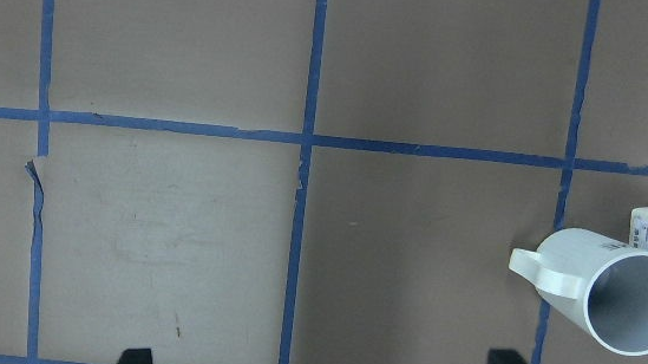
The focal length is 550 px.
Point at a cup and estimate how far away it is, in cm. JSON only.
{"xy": [586, 273], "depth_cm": 42.2}
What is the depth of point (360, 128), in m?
0.495
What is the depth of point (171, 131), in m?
0.496
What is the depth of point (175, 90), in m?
0.491
